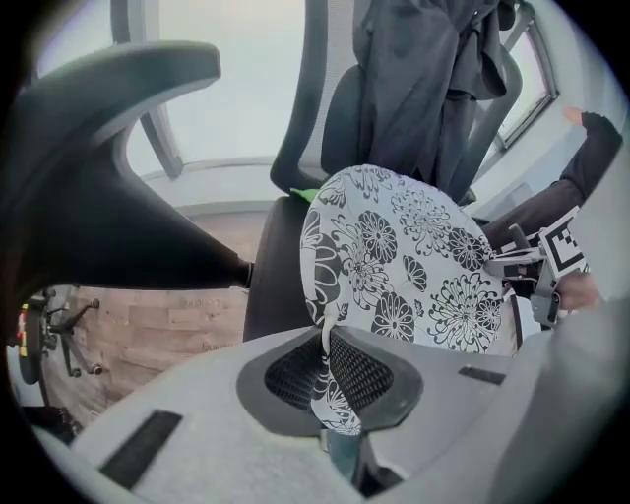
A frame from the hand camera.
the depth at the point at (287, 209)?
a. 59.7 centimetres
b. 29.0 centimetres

b.

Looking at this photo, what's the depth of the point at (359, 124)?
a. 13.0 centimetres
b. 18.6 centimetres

b.

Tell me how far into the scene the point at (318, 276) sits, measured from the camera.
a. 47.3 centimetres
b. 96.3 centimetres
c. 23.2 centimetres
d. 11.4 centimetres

d.

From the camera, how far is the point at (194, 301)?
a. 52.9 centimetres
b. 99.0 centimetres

a.

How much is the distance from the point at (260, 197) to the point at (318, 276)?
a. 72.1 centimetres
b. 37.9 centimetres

a.

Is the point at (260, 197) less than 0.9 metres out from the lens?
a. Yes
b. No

a.

